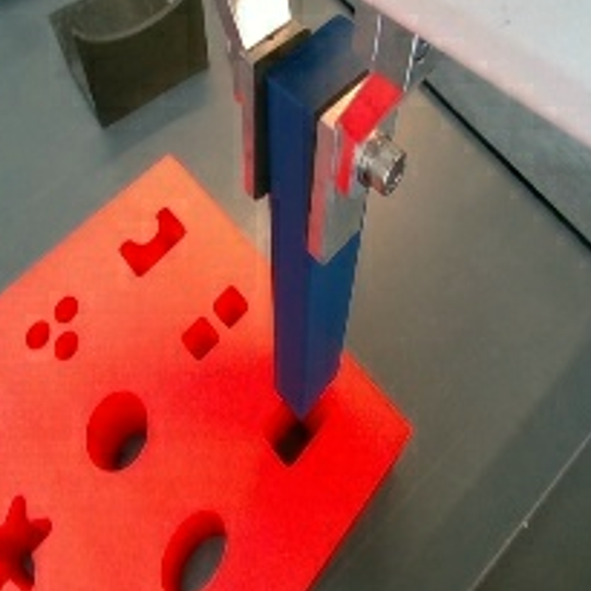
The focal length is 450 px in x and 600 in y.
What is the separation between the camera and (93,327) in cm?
27.5

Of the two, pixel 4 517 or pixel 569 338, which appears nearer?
pixel 4 517

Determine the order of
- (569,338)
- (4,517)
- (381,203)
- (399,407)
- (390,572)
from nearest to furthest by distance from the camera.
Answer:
(4,517), (390,572), (399,407), (569,338), (381,203)

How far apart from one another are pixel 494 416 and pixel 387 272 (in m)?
0.11

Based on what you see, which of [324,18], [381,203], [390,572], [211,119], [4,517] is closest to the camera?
[4,517]

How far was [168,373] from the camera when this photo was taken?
266 mm

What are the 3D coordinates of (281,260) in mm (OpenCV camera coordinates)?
(-5, -9, 160)

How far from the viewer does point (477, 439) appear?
0.31m

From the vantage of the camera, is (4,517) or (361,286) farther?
(361,286)

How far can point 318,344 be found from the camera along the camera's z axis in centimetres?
18.9

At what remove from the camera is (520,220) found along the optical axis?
38.9 cm

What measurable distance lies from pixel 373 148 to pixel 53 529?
223mm

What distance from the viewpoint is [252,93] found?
0.12 meters

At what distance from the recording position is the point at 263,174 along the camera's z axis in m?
0.14

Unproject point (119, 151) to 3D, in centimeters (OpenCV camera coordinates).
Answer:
(-16.2, -10.0, 40.6)

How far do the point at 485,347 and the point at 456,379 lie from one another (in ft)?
0.10

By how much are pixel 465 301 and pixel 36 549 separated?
1.015ft

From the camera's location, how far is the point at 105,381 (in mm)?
261

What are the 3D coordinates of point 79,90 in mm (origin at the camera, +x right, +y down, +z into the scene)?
(-217, -154, 438)

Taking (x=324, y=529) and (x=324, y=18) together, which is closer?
(x=324, y=529)

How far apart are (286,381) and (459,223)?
0.767 feet

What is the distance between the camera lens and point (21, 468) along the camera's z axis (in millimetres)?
239

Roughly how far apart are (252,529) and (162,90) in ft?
1.11
